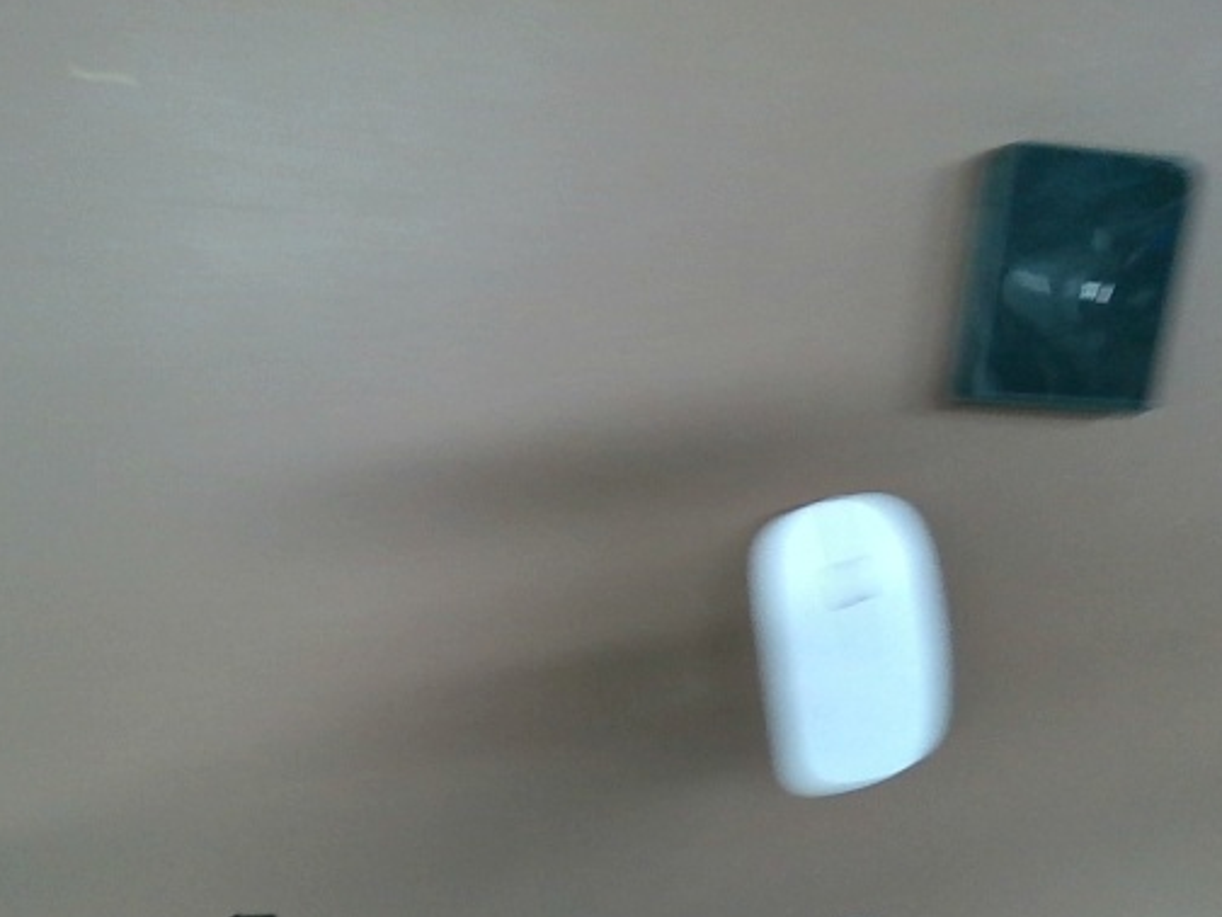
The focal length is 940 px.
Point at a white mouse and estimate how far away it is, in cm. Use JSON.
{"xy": [844, 568], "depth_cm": 32.0}
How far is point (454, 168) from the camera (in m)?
0.292
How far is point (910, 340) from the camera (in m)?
0.324
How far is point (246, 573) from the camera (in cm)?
31.9
